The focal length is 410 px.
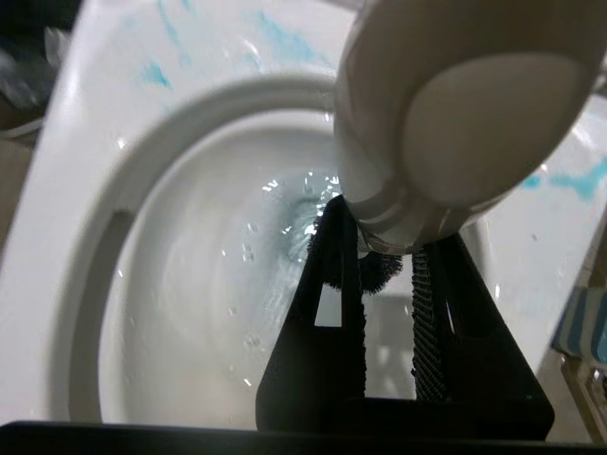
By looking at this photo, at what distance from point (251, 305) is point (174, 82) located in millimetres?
248

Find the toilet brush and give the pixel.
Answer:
(444,126)

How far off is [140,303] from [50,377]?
0.09 meters

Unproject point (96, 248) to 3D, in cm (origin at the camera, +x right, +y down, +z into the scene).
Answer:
(-15.2, 1.6, 31.6)

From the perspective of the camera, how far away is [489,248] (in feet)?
0.90

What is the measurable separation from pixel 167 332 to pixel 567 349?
564mm

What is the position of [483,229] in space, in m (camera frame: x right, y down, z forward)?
(0.126, 0.001, 0.274)

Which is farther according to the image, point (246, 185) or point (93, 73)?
point (246, 185)

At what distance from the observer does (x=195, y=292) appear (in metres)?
0.42

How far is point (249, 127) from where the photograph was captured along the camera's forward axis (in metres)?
0.36

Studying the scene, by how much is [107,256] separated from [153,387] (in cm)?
13.3

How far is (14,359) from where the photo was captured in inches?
11.33

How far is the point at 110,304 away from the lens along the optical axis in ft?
1.13

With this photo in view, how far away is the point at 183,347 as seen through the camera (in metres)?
0.41

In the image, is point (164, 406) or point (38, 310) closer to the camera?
point (38, 310)

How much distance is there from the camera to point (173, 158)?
338 mm

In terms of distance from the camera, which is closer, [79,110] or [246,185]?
[79,110]

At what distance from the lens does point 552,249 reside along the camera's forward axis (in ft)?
0.89
